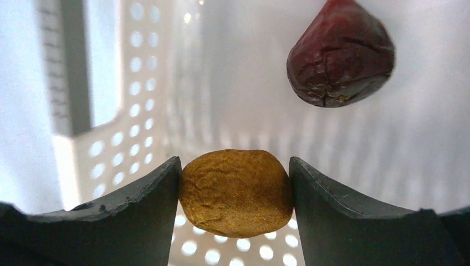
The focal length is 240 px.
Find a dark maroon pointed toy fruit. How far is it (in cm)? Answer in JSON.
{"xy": [341, 55], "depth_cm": 10.2}
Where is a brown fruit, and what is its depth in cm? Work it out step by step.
Pixel: (235, 189)
Opposite edges: (179, 193), (291, 193)
Size in the image = 291 - 179 = 112 px
Actual size ≈ 6.0 cm
Distance from the camera = focal length · actual size / size in the image = 240 · 6.0 / 112 = 12.9 cm
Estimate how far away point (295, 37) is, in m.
0.148
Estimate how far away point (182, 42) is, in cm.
16.7
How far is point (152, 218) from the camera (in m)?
0.092
